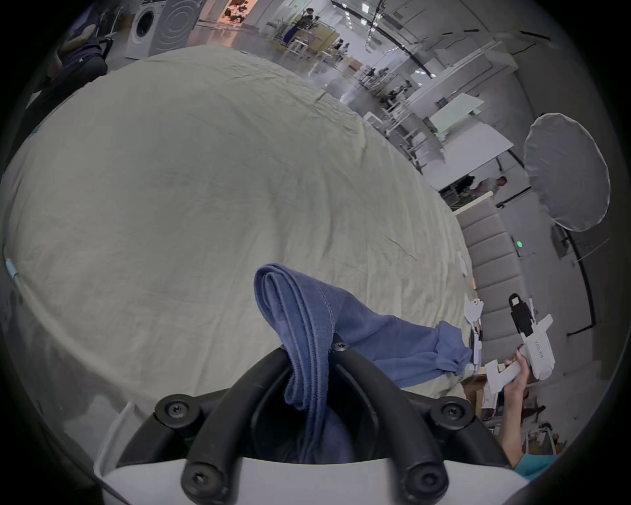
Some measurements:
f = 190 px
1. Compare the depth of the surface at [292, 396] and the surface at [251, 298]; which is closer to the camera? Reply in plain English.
In the depth comparison of the surface at [292, 396] and the surface at [251, 298], the closer one is the surface at [292, 396].
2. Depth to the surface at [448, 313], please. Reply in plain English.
From the viewpoint of this photo, the surface at [448, 313] is 522 millimetres away.
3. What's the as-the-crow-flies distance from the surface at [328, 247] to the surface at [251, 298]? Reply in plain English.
The Euclidean distance from the surface at [328, 247] to the surface at [251, 298] measures 151 millimetres.
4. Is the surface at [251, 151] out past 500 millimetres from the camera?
No
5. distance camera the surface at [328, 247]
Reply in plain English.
Measured from the camera, the surface at [328, 247] is 305 millimetres away.
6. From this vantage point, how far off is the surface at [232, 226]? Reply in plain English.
The depth of the surface at [232, 226] is 224 millimetres.
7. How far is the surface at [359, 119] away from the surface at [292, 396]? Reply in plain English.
The surface at [292, 396] lies at a distance from the surface at [359, 119] of about 1012 millimetres.
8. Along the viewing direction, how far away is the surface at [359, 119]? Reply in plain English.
The estimated depth of the surface at [359, 119] from the camera is 748 millimetres.
